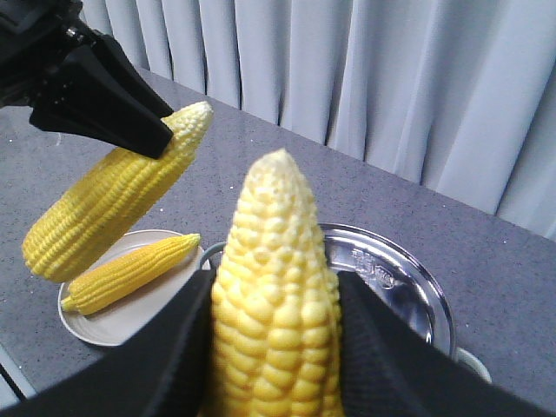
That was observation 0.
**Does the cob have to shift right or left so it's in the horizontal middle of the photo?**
right

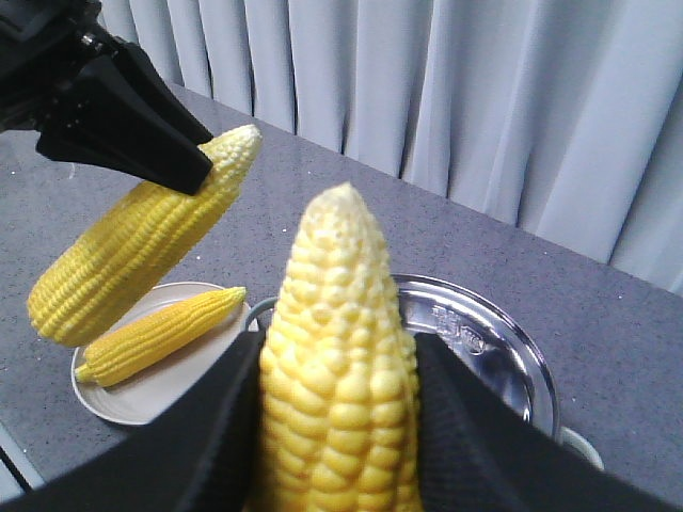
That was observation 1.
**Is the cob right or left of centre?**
left

